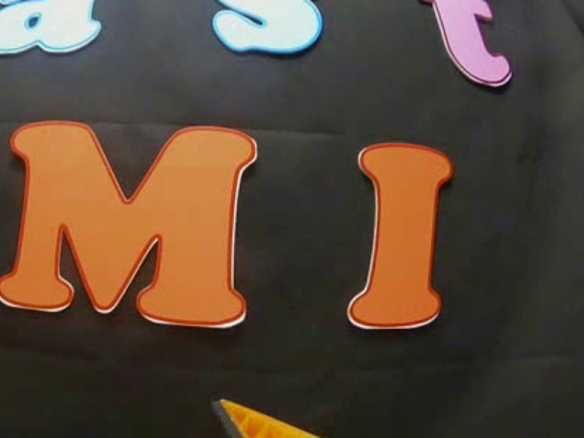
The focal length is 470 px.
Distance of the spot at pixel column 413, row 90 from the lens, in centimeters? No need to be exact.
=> 77 cm
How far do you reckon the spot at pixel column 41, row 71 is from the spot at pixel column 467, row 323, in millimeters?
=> 857 mm
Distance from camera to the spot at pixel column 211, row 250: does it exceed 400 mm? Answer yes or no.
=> Yes
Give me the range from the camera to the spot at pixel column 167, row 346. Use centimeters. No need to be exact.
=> 60 cm
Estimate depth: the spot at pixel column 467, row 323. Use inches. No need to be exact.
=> 27 in
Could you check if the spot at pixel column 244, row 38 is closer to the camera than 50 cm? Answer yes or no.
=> No
